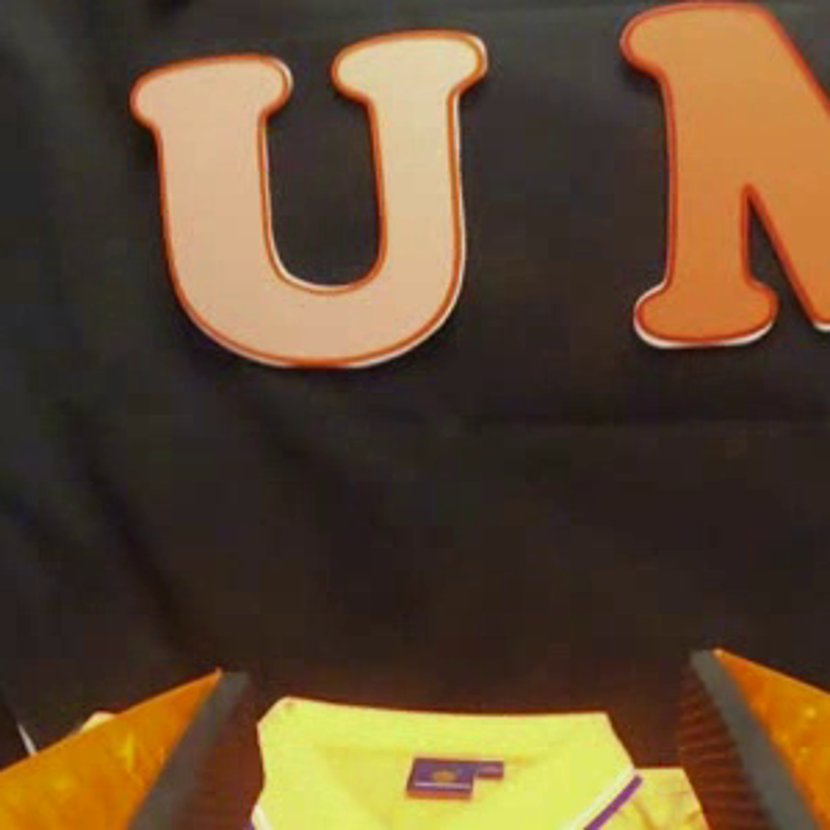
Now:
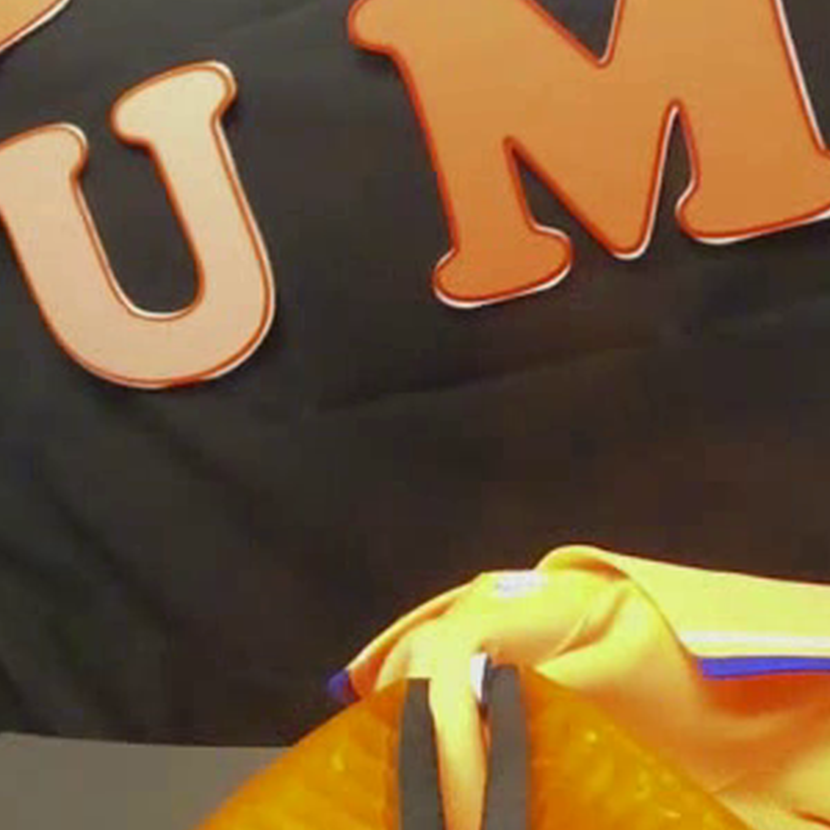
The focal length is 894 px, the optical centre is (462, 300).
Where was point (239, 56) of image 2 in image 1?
[494, 37]
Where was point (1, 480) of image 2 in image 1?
[46, 434]
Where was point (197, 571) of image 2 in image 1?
[247, 578]
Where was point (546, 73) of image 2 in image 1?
[799, 133]
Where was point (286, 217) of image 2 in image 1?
[491, 212]
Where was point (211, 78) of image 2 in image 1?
[462, 51]
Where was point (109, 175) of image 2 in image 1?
[306, 124]
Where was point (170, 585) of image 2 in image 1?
[208, 588]
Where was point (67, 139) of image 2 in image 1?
[271, 75]
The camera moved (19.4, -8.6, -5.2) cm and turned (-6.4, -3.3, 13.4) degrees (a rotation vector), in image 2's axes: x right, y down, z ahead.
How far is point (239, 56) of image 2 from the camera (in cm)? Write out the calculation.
In image 1: (494, 37)
Lens distortion: too large to triangulate
Estimated depth ≈ 73.7 cm
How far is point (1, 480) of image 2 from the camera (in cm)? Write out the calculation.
In image 1: (46, 434)
Lens distortion: too large to triangulate
Estimated depth ≈ 89.0 cm
